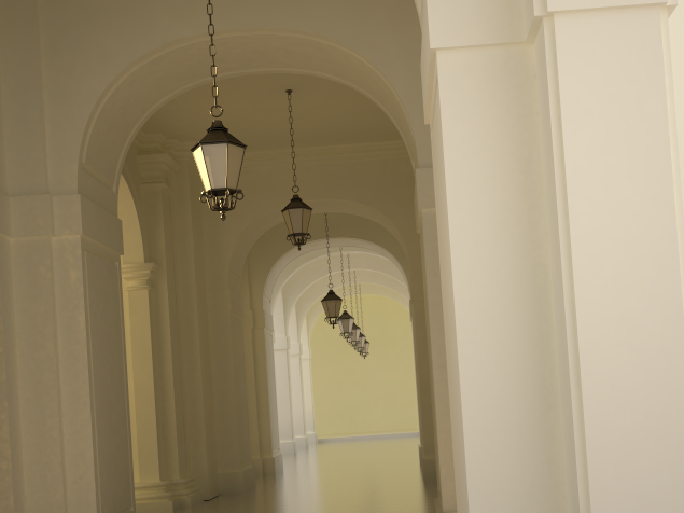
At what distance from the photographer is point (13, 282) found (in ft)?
32.9

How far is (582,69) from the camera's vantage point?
503 cm

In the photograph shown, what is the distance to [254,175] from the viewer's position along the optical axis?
18.9 meters

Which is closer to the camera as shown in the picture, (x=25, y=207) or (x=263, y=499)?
(x=25, y=207)

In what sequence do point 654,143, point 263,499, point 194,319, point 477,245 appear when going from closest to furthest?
point 654,143
point 477,245
point 263,499
point 194,319

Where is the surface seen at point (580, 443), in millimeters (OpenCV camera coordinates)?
(1234, 964, 4769)

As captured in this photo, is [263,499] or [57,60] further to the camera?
[263,499]

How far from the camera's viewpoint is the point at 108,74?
34.0 ft

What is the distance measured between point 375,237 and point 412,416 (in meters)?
22.7

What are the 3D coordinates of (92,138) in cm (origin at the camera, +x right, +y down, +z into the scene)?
(-270, -125, 1057)

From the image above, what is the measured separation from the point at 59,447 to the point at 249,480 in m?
9.37

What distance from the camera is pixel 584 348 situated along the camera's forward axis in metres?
4.81

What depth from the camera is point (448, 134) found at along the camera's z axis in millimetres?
5428

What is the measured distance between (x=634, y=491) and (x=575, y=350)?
2.58 feet

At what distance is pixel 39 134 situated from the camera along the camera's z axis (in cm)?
1022

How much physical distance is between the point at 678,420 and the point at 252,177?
14779mm

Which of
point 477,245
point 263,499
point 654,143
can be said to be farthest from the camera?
point 263,499

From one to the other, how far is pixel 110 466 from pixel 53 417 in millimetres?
932

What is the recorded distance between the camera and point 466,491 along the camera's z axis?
5193 mm

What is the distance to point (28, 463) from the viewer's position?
31.9 ft

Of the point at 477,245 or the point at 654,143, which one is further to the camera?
the point at 477,245

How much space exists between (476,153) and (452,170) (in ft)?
0.54

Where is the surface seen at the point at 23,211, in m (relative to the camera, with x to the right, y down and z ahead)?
(-3.31, -0.44, 10.08)
